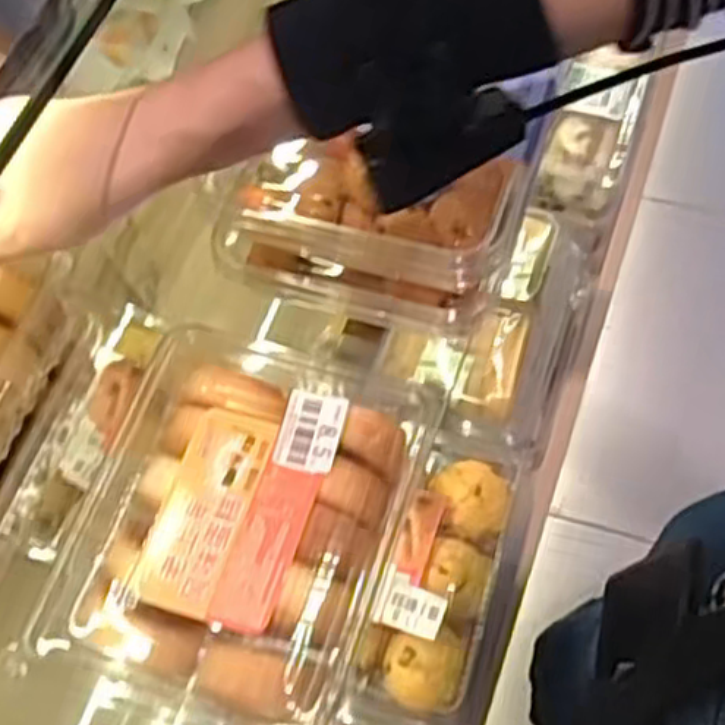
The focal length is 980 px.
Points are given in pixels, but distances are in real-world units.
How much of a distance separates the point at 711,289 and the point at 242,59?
1538 millimetres

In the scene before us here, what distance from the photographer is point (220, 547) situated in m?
0.472

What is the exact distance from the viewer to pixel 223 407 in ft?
1.646

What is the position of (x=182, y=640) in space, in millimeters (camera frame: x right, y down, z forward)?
(-83, 129, 459)

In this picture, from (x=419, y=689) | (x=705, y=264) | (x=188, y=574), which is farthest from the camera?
(x=705, y=264)

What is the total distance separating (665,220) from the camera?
171.0 cm

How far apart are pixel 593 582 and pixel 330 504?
1042 mm

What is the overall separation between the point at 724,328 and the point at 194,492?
147.8 centimetres

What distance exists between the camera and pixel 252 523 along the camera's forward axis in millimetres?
475

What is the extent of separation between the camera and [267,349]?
516 millimetres

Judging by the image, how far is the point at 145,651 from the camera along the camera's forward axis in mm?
454

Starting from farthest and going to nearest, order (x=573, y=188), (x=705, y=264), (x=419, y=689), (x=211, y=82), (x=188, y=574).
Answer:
(x=705, y=264) → (x=573, y=188) → (x=419, y=689) → (x=188, y=574) → (x=211, y=82)

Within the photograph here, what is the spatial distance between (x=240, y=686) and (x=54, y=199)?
229 millimetres

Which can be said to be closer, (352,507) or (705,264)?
(352,507)

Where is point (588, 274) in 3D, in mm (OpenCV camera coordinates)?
(225, -88, 964)

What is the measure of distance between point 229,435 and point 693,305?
1402mm

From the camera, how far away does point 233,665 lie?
44.7 cm

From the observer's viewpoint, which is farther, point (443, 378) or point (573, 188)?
point (573, 188)

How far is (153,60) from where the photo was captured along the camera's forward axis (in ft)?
3.786

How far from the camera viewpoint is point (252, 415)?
0.498 metres

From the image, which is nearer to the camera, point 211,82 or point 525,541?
point 211,82

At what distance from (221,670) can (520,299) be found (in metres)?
0.462

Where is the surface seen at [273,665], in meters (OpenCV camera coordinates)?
(-0.040, 0.137, 0.448)
